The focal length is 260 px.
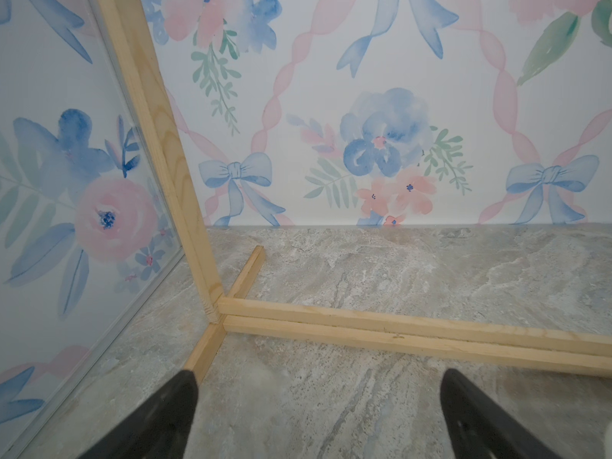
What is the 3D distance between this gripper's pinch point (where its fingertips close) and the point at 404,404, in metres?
0.18

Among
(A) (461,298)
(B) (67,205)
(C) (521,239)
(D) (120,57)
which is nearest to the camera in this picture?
(D) (120,57)

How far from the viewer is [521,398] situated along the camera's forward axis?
215 mm

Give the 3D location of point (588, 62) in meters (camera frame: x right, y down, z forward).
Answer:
(0.413, -0.229, 0.358)

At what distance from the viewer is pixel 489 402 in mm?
72

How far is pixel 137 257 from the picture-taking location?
44.7 centimetres

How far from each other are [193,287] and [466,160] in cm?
48.8

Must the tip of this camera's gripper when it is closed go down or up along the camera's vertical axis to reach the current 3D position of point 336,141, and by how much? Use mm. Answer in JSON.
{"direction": "up", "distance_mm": 195}

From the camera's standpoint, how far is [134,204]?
0.45m

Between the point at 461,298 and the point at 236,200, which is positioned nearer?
the point at 461,298

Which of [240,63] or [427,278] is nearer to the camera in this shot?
[427,278]

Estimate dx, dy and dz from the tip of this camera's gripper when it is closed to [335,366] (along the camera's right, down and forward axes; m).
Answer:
(0.025, 0.079, 0.165)

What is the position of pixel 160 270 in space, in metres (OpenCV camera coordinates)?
(-0.272, 0.072, 0.496)

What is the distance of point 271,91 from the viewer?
0.42 m

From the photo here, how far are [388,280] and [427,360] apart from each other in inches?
4.66

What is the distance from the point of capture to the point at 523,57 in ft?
1.20

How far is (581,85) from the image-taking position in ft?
1.22

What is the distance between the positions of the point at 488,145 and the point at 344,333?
39.1cm

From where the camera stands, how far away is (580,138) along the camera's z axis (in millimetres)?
403

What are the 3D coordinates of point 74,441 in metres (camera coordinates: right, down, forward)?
(-0.202, 0.174, 0.232)

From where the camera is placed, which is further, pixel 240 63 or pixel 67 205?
pixel 240 63

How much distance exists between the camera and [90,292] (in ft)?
1.21

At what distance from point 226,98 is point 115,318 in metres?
0.36

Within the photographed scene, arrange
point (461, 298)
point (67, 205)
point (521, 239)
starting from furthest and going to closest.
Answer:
point (521, 239)
point (67, 205)
point (461, 298)

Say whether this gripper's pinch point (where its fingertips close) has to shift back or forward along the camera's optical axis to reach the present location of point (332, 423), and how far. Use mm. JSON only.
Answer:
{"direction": "forward", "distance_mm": 124}

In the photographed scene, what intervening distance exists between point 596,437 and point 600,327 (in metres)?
0.14

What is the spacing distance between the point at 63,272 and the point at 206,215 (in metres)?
0.25
